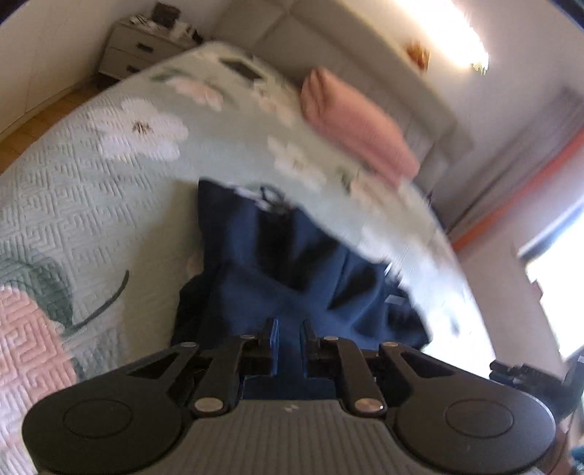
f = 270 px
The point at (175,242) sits 304 mm from the camera.
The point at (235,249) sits 315 mm from the camera.
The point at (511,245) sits 1622 mm from the camera.
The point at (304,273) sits 340 mm from the camera.
